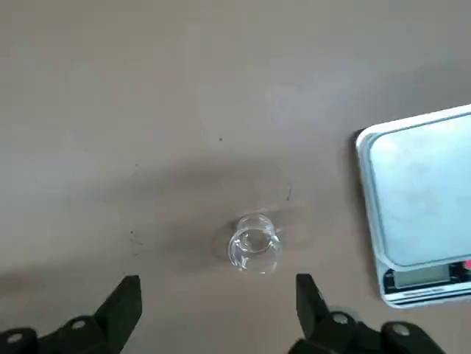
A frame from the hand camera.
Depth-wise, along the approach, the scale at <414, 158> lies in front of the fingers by 0.130 m.
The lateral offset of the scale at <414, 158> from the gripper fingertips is 0.183 m right.
